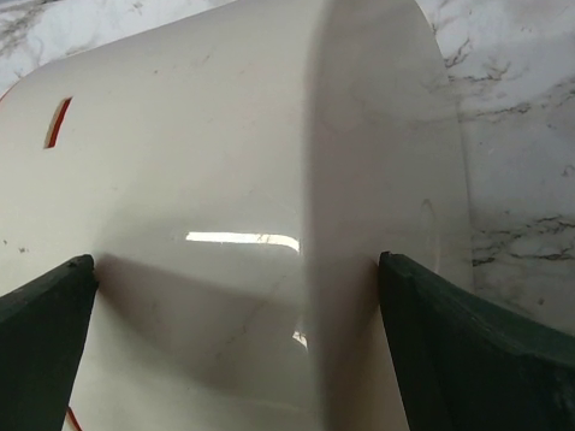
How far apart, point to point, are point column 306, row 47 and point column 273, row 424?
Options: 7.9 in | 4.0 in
4.0 in

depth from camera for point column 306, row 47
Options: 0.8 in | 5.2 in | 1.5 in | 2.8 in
5.2 in

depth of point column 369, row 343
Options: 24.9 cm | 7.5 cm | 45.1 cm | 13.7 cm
13.7 cm

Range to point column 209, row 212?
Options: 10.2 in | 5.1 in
5.1 in

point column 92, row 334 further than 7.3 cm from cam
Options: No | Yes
Yes

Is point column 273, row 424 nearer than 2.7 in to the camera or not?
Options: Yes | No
No

